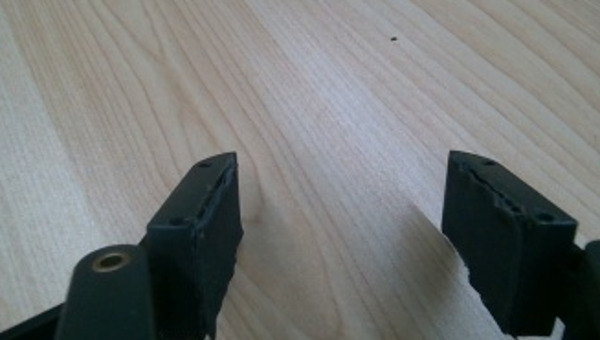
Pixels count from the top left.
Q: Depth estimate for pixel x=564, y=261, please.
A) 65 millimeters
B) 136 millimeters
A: A)
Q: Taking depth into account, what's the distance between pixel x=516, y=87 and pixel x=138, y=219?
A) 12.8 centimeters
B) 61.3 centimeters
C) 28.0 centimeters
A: A)
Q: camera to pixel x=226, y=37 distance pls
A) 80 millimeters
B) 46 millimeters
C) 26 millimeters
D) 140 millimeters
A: D)
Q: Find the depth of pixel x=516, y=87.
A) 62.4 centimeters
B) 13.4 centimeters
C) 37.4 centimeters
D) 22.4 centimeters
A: B)
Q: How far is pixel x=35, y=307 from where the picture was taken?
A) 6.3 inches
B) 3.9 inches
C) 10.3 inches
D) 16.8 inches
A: B)
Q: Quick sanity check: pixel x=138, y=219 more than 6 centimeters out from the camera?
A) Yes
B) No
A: A)
